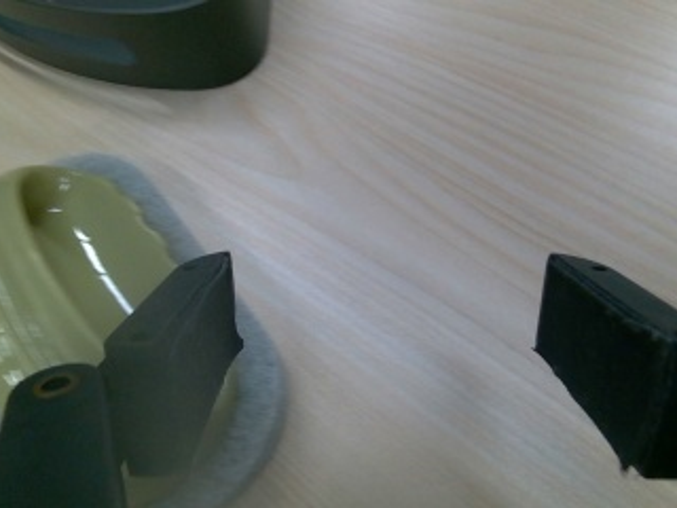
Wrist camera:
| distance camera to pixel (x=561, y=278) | 9.0cm |
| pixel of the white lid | no white lid in view |
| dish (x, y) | (x=34, y=255) |
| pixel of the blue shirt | can't see any blue shirt |
